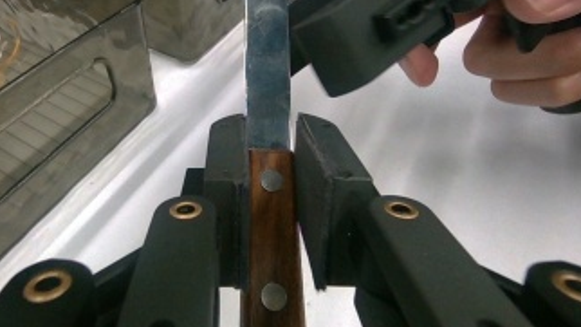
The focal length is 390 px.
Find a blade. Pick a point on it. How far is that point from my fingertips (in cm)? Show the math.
Where the fingertips would meet: pixel (267, 148), depth ≈ 11.4 cm
Blade: pixel (267, 46), depth ≈ 11.6 cm
Forward = object depth − fingertip depth = 11.6 − 11.4 = 0.2 cm
Right of the fingertips ≈ 0.0 cm
Down from the fingertips ≈ -3.0 cm
Total distance = √(forward² + right² + down²) = √(0.2² + 0.0² + (-3.0)²) = 3.0 cm
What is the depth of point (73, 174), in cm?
20.2
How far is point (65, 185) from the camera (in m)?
0.200
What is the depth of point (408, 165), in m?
0.226
